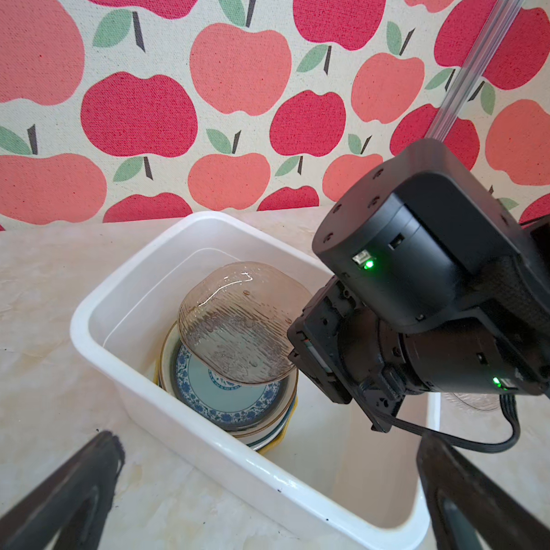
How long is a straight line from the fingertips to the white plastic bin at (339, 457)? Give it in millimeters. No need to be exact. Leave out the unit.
384

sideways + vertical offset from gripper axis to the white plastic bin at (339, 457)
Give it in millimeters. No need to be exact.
right by 102 / down by 311

